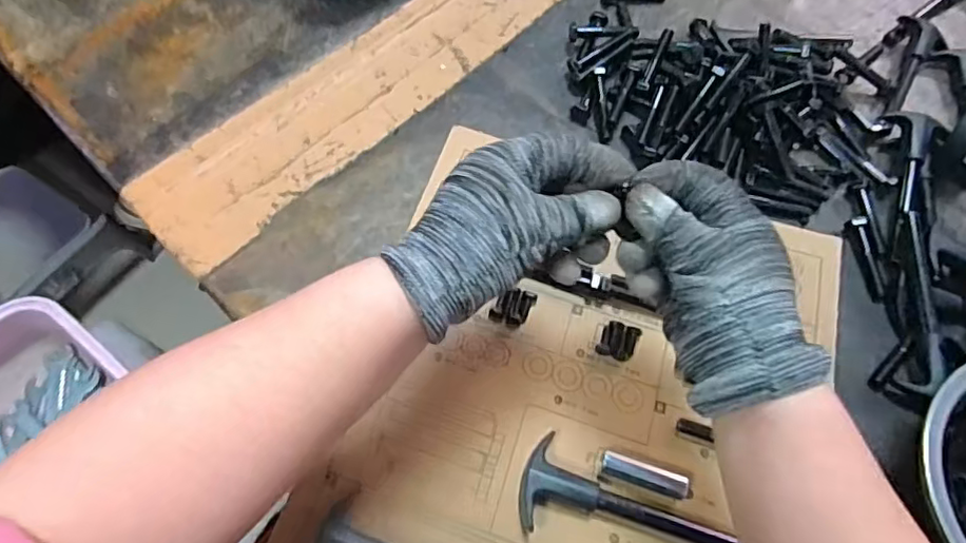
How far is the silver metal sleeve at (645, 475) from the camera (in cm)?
36.6
